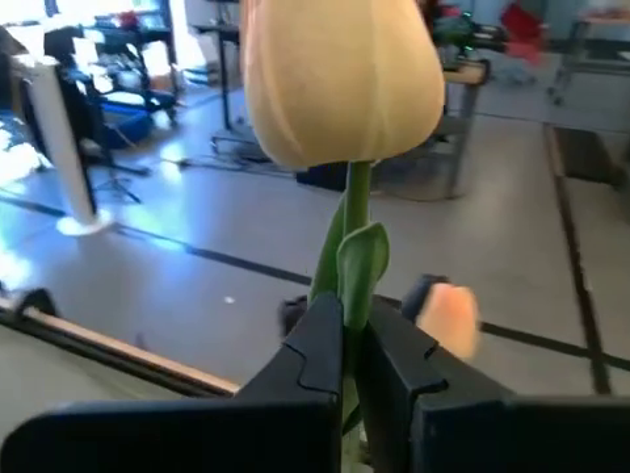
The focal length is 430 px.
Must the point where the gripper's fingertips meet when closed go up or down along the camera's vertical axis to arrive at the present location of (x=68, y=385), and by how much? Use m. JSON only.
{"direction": "down", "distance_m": 0.185}

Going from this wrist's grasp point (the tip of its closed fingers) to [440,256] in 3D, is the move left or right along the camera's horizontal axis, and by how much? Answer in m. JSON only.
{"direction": "right", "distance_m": 0.703}

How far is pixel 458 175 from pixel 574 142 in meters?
1.643

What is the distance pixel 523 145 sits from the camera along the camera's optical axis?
4073 mm

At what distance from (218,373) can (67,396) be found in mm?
1157

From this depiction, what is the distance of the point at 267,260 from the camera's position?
2338 mm

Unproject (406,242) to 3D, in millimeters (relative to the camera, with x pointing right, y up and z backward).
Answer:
(546, -35, -2555)

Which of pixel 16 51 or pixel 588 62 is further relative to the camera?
pixel 588 62

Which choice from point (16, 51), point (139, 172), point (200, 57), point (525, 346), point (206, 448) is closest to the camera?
point (206, 448)

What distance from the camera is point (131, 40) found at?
3.550 m

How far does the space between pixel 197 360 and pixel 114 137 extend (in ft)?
8.064

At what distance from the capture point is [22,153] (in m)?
3.404

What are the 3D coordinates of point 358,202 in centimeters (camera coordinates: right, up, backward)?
(1.0, 0.7, -9.5)

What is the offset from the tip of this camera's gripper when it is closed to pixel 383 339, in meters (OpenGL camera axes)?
(0.002, 0.000, 0.032)

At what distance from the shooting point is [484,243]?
2.569 metres

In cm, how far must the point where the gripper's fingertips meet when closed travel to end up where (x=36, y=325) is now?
71.9

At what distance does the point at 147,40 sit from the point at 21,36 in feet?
4.549

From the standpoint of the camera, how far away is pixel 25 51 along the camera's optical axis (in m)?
2.244

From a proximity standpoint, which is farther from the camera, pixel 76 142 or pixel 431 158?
pixel 431 158

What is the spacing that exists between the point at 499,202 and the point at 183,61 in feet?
12.434

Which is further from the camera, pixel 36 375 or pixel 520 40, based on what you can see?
pixel 520 40

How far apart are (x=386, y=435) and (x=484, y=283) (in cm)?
234.4

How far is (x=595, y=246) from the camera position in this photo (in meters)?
2.571

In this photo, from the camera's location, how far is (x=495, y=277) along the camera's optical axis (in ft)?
7.456

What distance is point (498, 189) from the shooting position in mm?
3233

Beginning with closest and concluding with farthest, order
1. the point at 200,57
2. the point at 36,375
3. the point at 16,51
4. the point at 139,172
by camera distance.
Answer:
the point at 36,375 → the point at 16,51 → the point at 139,172 → the point at 200,57

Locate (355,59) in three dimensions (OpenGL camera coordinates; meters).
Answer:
(0.008, 0.033, -0.080)
